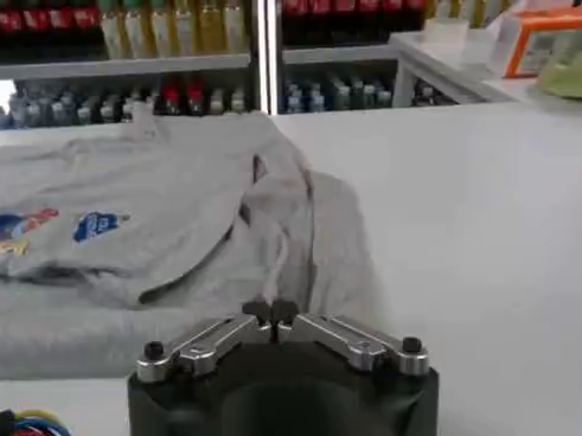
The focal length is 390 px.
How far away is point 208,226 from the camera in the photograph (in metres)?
0.310

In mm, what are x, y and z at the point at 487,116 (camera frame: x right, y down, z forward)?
(261, -135, 546)

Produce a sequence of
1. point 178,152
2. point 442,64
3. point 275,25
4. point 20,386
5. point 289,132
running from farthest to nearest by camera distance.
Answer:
point 275,25, point 442,64, point 289,132, point 178,152, point 20,386

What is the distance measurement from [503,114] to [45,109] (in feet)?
4.205

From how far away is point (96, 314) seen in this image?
0.735 feet

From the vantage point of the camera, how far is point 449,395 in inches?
8.20

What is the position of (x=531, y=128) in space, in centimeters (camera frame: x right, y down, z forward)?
(29.8, -11.1, 51.2)

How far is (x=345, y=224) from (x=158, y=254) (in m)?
0.151

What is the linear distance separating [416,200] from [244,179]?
0.534 ft

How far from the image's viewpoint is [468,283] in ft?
0.912

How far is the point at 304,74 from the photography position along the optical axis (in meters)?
1.430

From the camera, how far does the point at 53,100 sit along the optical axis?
4.160ft

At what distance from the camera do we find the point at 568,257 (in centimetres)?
30.4

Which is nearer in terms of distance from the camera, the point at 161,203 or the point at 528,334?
the point at 528,334

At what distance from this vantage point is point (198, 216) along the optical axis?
325 mm

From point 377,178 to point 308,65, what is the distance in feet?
3.708

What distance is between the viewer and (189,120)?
52.0cm

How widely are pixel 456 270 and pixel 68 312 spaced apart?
10.40 inches

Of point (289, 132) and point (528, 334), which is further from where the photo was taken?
point (289, 132)

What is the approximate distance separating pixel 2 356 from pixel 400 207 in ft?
1.019

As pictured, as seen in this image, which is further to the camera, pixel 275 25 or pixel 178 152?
pixel 275 25

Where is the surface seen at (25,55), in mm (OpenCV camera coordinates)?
(-803, -493, 1125)

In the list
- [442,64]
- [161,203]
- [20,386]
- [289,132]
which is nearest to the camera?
[20,386]
